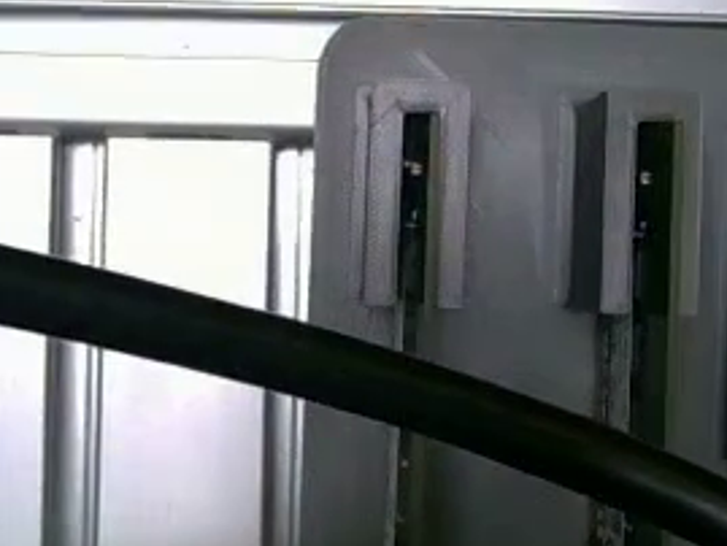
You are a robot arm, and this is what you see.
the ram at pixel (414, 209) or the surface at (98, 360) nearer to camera The ram at pixel (414, 209) is nearer the lens.
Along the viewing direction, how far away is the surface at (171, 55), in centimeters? Somewhere near 19.5 cm.
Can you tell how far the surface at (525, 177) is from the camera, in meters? 0.184 m from the camera.
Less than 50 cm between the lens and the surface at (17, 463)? yes
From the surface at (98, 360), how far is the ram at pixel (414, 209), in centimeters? It's about 7.0 cm.
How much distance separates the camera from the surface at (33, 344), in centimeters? That's 19.5 cm.
